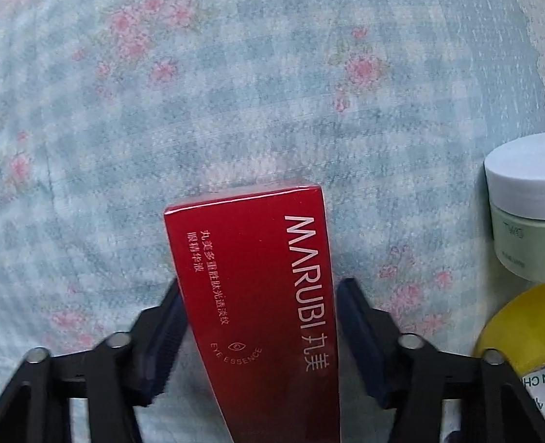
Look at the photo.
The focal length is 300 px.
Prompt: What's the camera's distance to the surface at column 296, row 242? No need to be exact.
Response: 8 cm

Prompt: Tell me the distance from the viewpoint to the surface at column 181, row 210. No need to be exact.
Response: 8 cm

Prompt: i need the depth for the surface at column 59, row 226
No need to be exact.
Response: 12 cm

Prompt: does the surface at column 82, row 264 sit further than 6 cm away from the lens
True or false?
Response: true

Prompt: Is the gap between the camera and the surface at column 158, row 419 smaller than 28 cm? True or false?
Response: true

